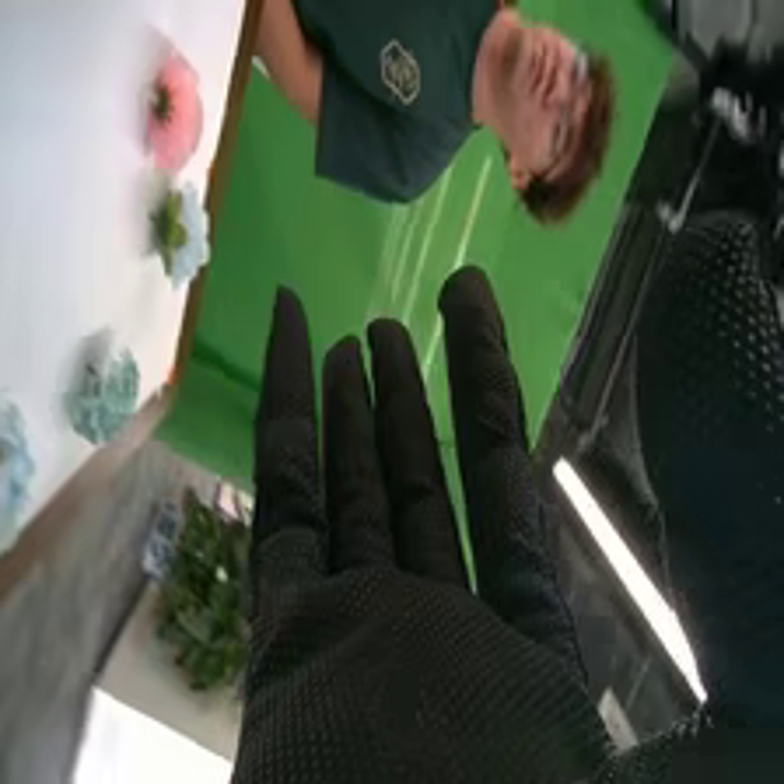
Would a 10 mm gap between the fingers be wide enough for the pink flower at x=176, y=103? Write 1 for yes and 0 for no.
0
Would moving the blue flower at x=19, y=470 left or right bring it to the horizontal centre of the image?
right
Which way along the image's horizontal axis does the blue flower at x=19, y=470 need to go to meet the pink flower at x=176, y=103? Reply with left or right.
right
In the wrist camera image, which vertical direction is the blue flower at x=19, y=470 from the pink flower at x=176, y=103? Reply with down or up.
down
